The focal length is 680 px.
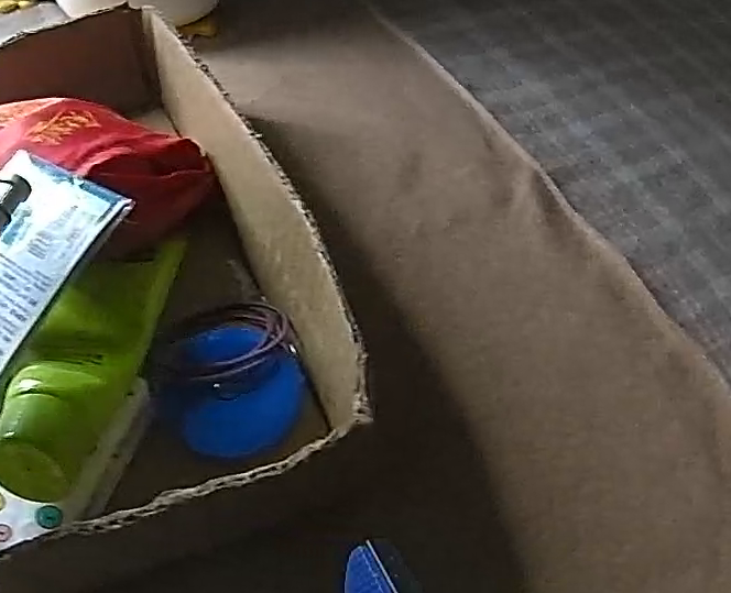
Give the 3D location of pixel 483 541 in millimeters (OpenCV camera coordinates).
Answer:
(43, 80, 218)

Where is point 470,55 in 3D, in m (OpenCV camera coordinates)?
(0.071, -0.147, 0.400)

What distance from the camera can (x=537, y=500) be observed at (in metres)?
0.228

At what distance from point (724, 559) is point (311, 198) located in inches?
9.20

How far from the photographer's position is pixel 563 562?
21.5 centimetres

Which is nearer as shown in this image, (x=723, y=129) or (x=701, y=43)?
(x=723, y=129)

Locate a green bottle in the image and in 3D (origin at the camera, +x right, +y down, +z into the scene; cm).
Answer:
(86, 360), at (-8.5, 1.9, 19.4)

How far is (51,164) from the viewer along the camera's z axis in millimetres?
219

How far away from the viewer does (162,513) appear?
0.506 feet

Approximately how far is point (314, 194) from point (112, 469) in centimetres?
16.3

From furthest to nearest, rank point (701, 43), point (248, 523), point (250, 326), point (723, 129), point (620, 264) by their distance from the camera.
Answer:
point (701, 43) → point (723, 129) → point (620, 264) → point (250, 326) → point (248, 523)

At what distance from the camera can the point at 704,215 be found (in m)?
0.328

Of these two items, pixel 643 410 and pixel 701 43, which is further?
pixel 701 43

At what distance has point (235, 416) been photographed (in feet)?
0.716

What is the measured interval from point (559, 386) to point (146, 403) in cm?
15.5

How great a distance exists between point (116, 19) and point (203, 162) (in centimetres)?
10.2

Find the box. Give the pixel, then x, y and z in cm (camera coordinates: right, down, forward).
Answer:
(279, 228), at (-3.0, -2.4, 23.6)

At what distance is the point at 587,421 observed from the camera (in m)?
0.248

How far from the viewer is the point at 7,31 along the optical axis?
1.438 feet
